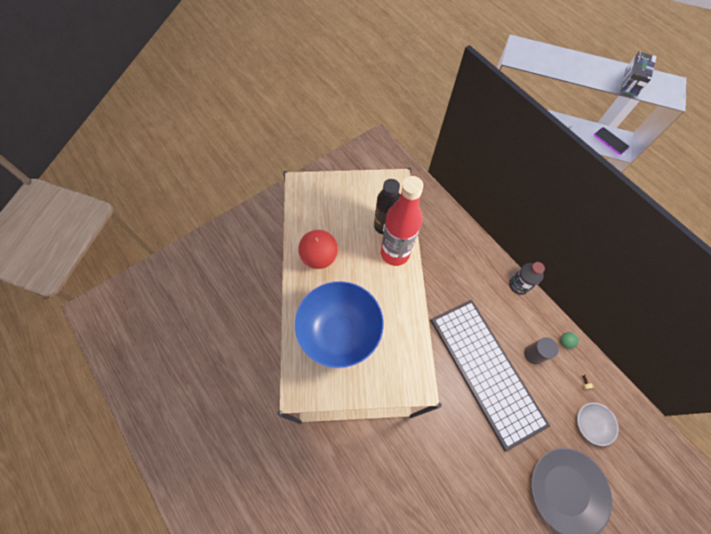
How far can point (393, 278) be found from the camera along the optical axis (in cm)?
78.3

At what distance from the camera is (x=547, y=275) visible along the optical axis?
164.9 centimetres

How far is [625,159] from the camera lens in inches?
66.68

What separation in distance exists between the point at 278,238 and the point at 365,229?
434mm

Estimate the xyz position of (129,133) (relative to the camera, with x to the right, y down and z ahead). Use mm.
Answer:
(-1357, -797, 2423)

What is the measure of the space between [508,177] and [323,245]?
1.055m

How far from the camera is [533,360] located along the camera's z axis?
103.0 centimetres

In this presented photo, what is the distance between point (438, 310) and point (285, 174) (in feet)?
1.788

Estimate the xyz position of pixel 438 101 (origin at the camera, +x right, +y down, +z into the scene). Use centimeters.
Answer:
(53.0, -105.8, 257.7)

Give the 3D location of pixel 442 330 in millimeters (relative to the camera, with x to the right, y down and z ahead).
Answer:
(229, 168, 1065)

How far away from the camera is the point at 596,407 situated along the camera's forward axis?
0.999 meters

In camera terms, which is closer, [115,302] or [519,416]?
[519,416]

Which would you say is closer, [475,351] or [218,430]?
[218,430]

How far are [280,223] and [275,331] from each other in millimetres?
326

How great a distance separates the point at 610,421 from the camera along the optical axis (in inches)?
38.89

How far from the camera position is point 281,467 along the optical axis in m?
0.944

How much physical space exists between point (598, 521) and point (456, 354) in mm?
463

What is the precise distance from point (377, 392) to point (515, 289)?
1.968 feet

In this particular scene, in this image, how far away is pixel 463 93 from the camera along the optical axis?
1.473 metres

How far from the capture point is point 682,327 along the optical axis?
4.112 ft
